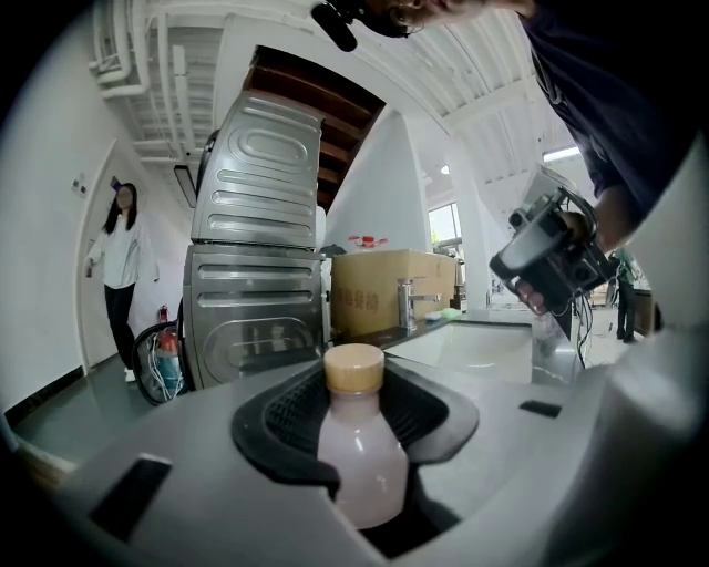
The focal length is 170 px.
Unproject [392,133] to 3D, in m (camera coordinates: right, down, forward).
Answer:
(0.388, -1.476, 1.320)

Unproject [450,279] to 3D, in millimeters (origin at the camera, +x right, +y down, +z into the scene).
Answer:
(526, -10, 837)

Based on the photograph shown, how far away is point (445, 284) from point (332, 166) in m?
1.765

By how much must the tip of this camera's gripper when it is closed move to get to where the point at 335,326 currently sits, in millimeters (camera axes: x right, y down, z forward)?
(-127, 233, 933)

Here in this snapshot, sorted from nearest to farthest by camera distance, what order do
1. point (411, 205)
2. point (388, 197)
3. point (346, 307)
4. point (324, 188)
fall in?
point (346, 307)
point (411, 205)
point (388, 197)
point (324, 188)

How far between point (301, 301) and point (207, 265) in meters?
0.364

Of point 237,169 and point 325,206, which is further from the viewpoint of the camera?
point 325,206

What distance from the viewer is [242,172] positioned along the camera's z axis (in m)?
0.508

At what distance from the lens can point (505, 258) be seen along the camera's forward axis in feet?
0.383

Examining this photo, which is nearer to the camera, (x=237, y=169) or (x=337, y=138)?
(x=237, y=169)

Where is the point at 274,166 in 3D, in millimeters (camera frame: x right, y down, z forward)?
(-334, -483, 583)

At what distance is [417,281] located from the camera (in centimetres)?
65.0

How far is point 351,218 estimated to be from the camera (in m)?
1.896

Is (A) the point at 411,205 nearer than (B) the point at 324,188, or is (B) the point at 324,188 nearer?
(A) the point at 411,205

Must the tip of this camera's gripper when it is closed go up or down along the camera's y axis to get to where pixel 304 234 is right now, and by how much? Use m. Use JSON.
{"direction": "up", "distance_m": 0.248}

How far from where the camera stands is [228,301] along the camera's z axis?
0.486 meters

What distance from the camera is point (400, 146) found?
1.270m

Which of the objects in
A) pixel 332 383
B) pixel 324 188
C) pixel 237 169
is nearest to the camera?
pixel 332 383

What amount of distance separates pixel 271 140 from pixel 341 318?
3.221ft

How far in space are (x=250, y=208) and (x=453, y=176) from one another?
7.143 ft

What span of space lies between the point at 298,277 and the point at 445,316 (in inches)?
25.50

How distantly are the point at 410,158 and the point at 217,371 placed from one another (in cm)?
182.3

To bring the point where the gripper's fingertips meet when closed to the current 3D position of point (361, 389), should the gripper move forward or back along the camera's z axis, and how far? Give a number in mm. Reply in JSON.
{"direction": "back", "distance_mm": 32}

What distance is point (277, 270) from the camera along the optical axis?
23.31 inches

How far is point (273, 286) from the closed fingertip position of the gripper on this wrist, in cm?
56.1

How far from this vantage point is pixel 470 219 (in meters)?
1.544

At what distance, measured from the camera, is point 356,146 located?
153.2 cm
